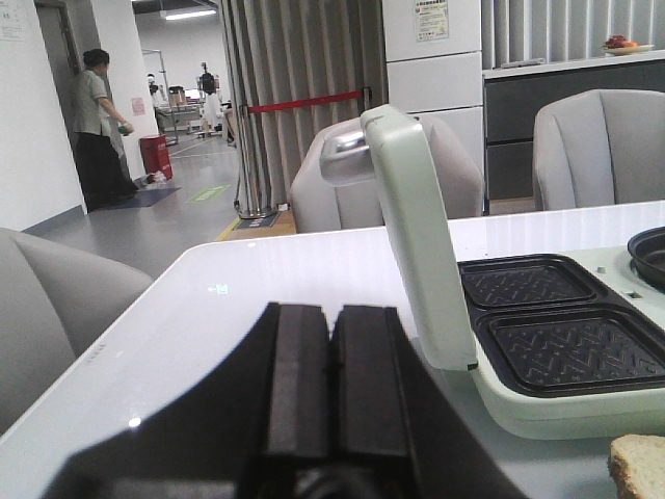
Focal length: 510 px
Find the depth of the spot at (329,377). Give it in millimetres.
~91 millimetres

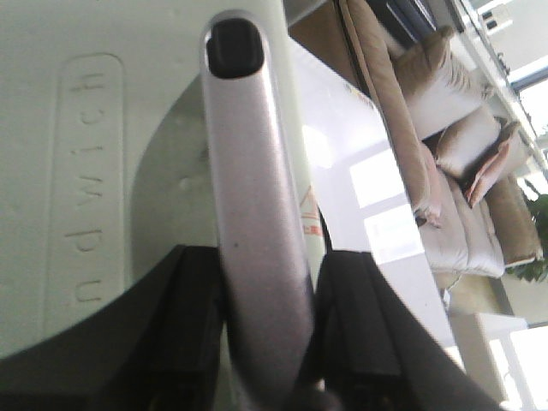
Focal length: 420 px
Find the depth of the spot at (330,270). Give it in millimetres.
~108 millimetres

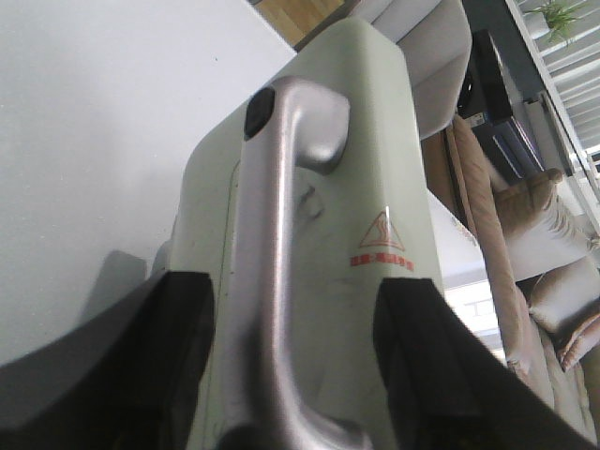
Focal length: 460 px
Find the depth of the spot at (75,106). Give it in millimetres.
~351 millimetres

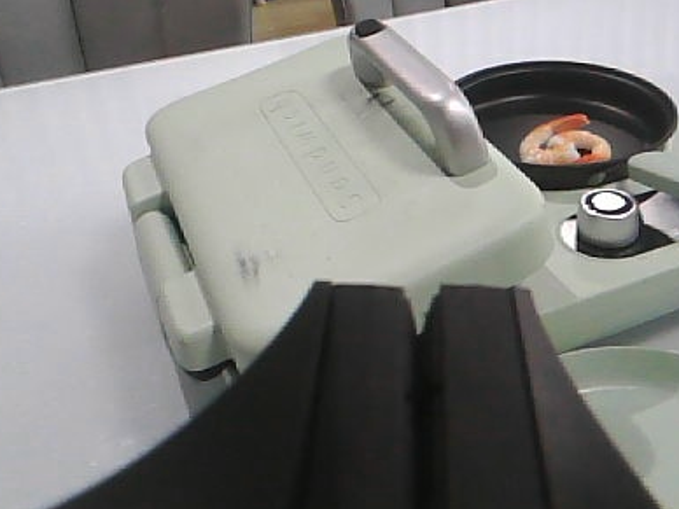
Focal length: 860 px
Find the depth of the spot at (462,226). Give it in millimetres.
~399 millimetres

